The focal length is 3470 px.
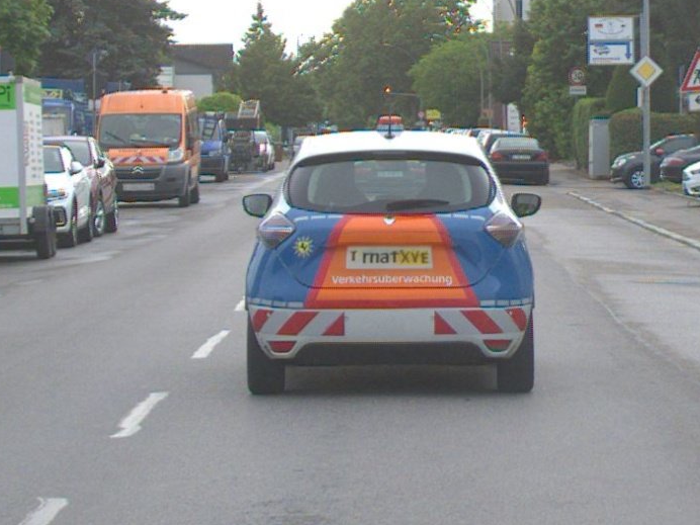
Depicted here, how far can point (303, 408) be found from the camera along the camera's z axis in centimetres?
1948

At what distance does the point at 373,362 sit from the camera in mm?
19524

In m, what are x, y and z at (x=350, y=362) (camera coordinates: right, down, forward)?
(0.01, 0.56, 19.54)

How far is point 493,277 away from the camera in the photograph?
19.5 meters

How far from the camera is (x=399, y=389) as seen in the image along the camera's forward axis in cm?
2035

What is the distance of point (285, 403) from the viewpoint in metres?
19.8

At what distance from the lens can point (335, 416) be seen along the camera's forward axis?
19049 millimetres

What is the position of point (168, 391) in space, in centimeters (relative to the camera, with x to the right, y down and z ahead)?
(-108, 77, 2072)

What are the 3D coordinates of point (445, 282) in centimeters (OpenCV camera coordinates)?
(54, 11, 1956)

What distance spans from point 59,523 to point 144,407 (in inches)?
233

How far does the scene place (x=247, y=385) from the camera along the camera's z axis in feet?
70.1

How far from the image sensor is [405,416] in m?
18.9

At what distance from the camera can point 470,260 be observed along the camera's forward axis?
19608 mm
